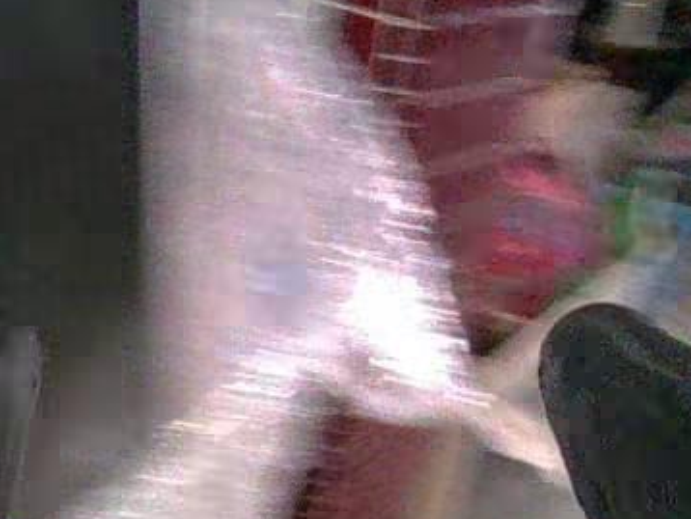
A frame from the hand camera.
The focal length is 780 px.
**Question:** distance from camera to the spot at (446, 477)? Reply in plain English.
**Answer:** The range from the camera to the spot at (446, 477) is 33.9 inches.

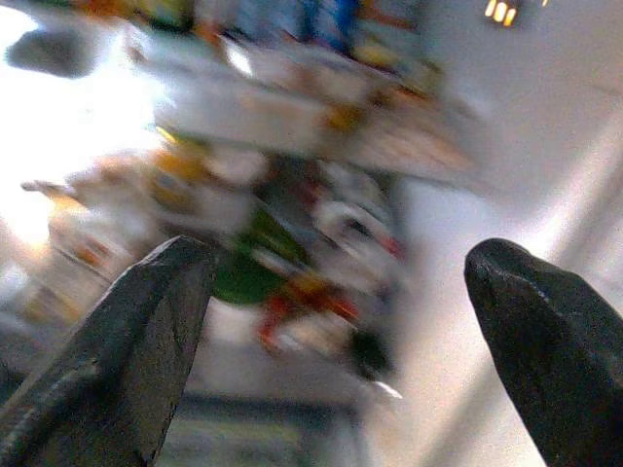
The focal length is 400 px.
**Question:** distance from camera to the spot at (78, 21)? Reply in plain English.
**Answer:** The range from the camera to the spot at (78, 21) is 13.0 inches.

